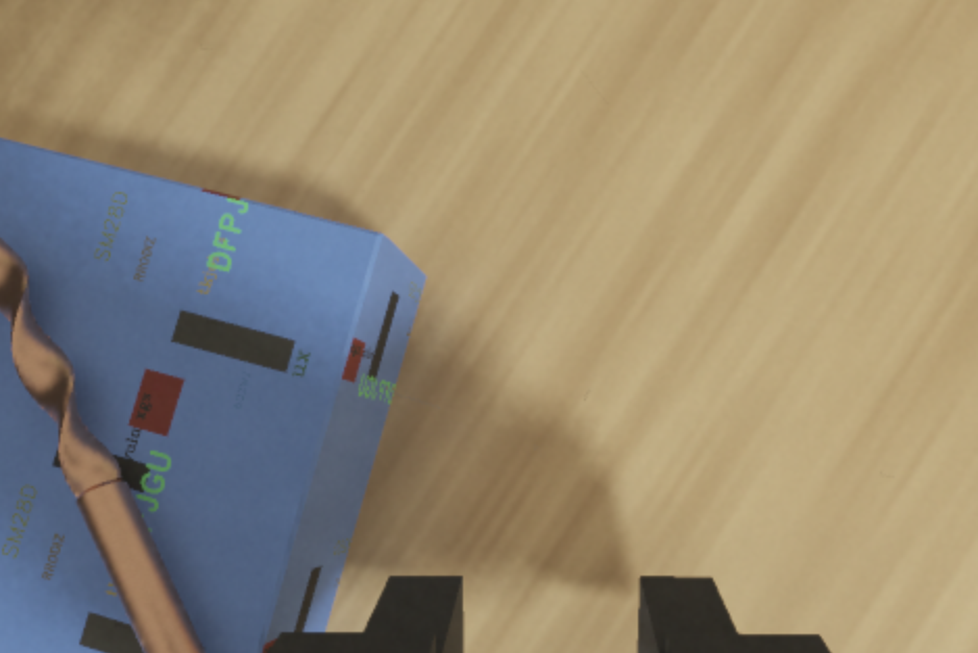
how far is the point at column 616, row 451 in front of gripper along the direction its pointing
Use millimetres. 32
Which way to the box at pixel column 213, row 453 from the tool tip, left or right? left
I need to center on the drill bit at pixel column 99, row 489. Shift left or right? left
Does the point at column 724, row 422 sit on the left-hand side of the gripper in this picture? No
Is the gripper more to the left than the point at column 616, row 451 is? Yes
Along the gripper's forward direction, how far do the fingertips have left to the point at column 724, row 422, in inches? 1.3
